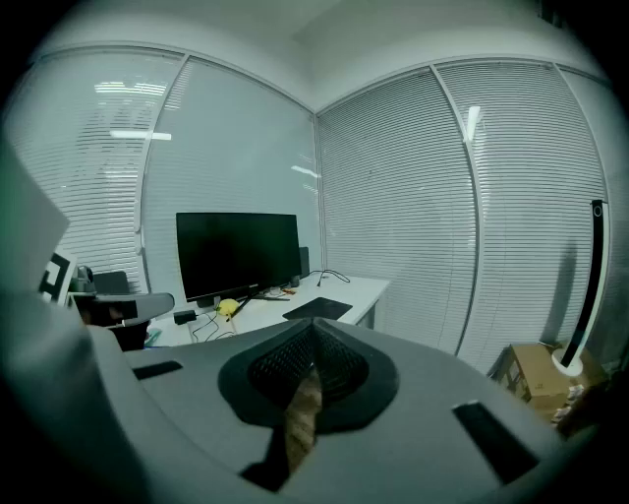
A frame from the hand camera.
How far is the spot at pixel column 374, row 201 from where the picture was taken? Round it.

1.00 metres

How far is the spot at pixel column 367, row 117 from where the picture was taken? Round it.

0.91 metres

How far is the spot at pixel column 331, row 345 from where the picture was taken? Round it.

0.08 metres

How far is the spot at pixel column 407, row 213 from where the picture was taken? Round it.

0.87 metres

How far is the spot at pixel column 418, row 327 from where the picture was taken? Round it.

0.87 metres

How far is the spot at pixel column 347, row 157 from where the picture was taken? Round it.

1.08 metres

